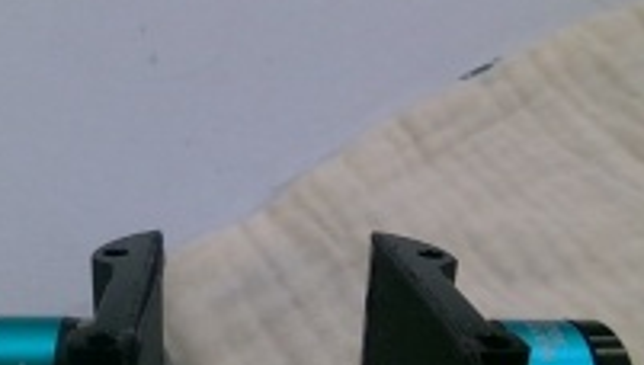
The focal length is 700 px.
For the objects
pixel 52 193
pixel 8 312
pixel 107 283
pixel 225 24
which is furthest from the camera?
pixel 225 24

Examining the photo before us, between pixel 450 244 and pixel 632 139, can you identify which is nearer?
pixel 450 244

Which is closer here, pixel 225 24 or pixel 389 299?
pixel 389 299

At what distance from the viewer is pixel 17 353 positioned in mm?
73

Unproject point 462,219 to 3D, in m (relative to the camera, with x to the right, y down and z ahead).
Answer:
(0.034, 0.010, 0.182)

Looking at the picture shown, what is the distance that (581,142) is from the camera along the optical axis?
0.701 ft

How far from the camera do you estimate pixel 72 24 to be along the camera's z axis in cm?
18.7

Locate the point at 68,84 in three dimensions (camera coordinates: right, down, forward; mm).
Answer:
(-64, -25, 173)

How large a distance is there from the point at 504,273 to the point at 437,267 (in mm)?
83

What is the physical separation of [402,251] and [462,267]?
0.240ft

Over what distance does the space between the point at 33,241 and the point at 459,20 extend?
153mm

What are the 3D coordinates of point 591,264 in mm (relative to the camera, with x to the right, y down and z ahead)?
(65, 21, 184)

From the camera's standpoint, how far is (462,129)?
0.667 ft

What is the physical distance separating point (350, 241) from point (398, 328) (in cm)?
7.2

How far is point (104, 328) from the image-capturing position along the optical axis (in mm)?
71

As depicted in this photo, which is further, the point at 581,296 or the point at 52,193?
the point at 581,296

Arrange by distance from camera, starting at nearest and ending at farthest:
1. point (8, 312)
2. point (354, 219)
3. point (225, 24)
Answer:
point (8, 312), point (354, 219), point (225, 24)

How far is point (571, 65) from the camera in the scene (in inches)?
9.31

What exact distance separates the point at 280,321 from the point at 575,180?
9.8 centimetres

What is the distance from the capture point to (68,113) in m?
0.167

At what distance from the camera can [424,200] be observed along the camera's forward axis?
18.2 centimetres

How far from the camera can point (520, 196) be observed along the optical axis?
192mm

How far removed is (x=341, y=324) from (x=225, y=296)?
26 millimetres
